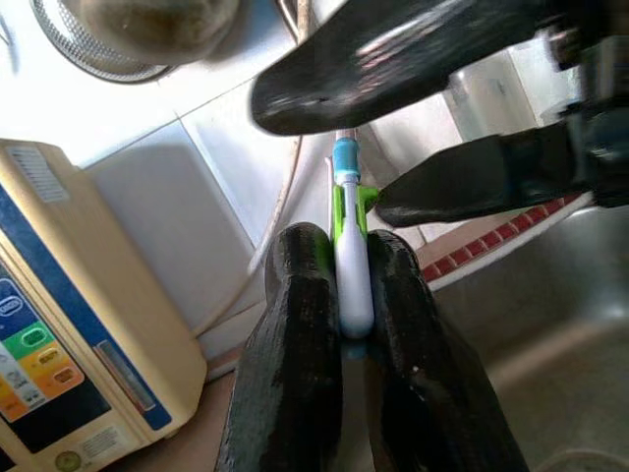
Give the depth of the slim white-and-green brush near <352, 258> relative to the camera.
8.2 centimetres

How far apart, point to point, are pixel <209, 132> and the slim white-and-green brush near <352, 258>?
42.7 centimetres

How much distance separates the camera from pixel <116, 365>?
31.9 centimetres

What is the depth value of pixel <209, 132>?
46.8 centimetres

